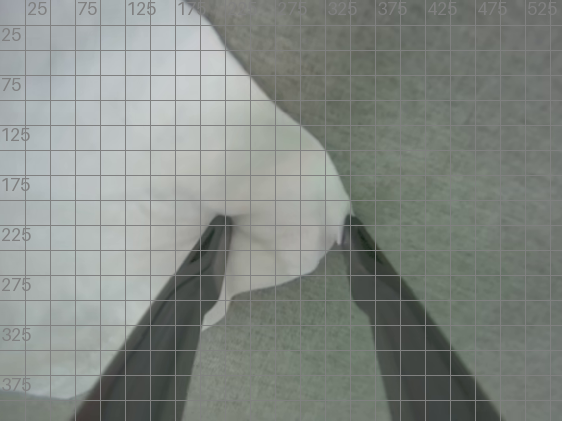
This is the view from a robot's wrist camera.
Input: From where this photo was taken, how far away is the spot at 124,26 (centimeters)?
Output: 8.7
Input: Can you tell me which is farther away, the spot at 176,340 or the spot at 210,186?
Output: spot at 210,186
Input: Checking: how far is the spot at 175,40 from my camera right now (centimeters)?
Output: 8.8
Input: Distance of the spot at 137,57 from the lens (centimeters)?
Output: 9.0
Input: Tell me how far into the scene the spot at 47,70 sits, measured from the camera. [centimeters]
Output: 9.1
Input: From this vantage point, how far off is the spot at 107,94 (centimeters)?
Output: 9.3
